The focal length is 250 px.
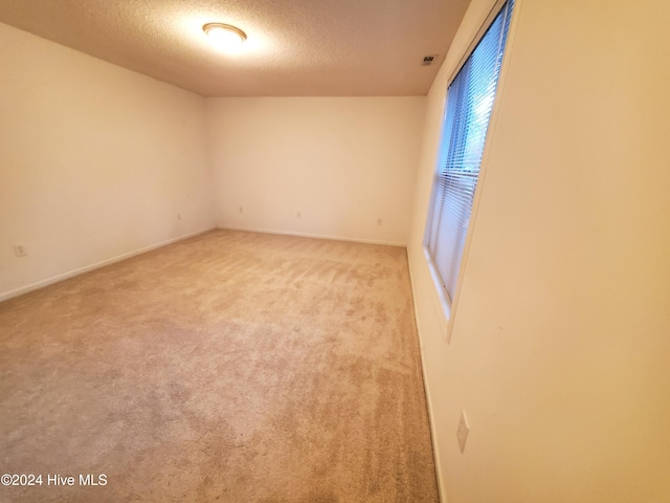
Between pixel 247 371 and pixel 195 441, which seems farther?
pixel 247 371

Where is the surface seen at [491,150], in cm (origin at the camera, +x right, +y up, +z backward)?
(58, 38, -93)

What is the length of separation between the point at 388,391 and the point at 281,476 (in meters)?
0.76

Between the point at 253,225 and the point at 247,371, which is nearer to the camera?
the point at 247,371

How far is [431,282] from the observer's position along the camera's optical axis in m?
1.86

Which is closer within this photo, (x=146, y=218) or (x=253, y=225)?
(x=146, y=218)

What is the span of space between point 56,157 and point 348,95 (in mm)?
3811

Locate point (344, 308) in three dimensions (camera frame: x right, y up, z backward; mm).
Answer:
(100, -574, -2510)

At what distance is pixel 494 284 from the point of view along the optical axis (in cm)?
79

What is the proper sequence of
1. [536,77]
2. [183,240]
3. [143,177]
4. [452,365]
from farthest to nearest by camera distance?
1. [183,240]
2. [143,177]
3. [452,365]
4. [536,77]

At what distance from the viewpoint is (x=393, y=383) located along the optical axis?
5.42ft

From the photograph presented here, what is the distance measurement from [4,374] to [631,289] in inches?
114

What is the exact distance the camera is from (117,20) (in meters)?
2.02

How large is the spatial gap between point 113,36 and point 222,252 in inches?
102

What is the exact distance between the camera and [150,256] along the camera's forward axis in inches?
143

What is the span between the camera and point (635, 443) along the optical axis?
12.9 inches

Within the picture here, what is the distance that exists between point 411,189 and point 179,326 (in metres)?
3.84

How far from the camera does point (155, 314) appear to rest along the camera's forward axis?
7.46ft

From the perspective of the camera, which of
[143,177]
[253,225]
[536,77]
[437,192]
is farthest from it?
[253,225]

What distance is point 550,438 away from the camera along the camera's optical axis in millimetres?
483

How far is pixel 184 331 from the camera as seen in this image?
2072 mm

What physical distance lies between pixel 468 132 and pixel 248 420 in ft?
6.93

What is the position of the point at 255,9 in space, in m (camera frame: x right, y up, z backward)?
(-0.57, 1.74, -1.80)
